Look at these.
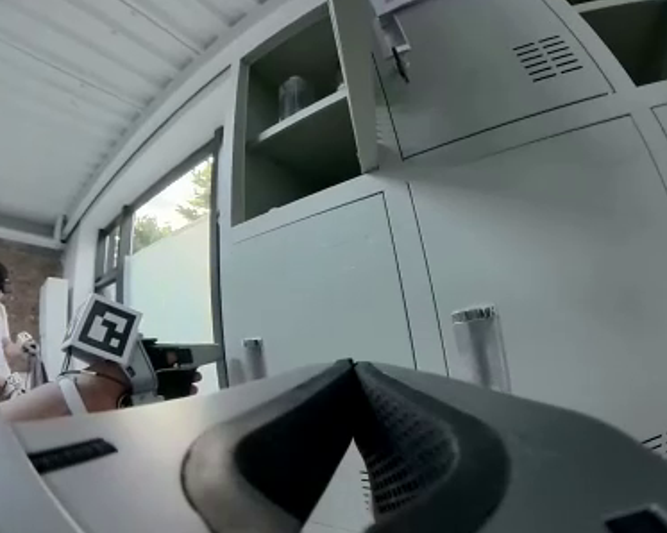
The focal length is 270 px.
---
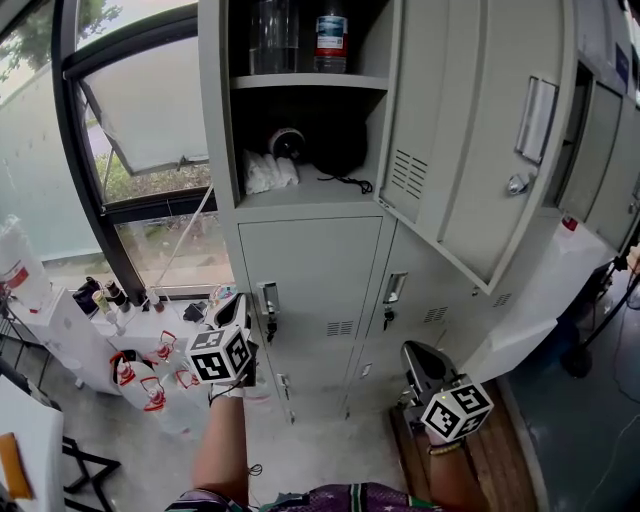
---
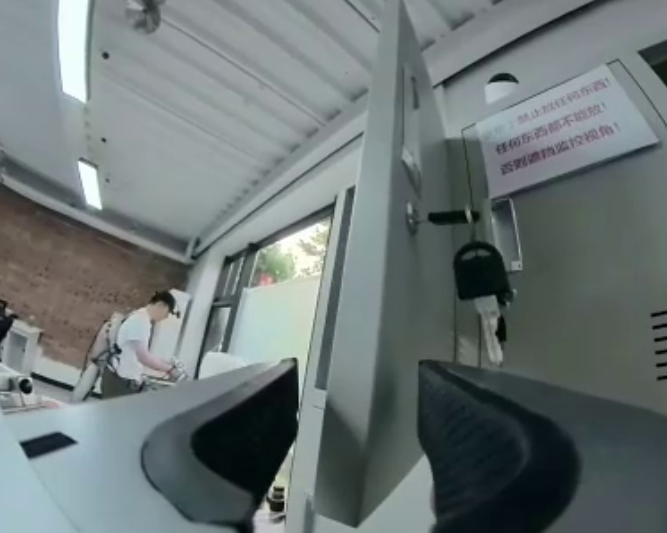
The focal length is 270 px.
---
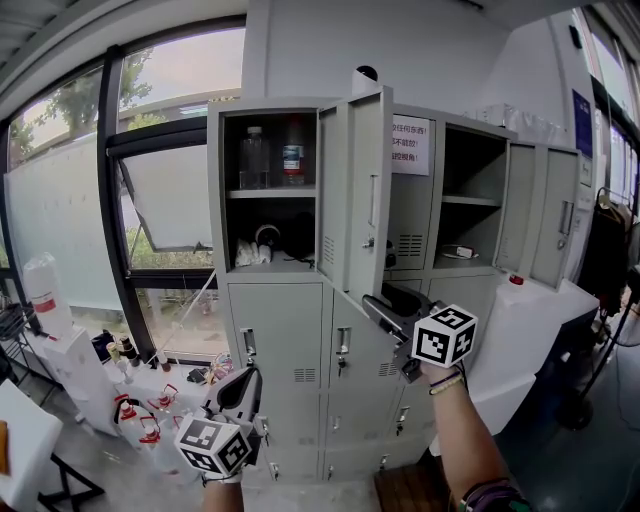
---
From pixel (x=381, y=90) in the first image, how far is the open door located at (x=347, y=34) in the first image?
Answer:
20.6 centimetres.
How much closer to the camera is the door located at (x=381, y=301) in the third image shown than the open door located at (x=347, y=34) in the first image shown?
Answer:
2.5 centimetres.
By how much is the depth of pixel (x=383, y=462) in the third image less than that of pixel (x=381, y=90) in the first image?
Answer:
20.0 centimetres.
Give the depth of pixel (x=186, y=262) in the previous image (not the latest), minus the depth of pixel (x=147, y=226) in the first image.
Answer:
200.2 centimetres.
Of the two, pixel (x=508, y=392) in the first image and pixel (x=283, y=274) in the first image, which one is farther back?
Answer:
Pixel (x=283, y=274) in the first image.
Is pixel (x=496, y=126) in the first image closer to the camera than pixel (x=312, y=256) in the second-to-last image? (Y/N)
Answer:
Y.
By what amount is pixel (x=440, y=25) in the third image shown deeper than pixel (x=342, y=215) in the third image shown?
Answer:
35.9 centimetres.
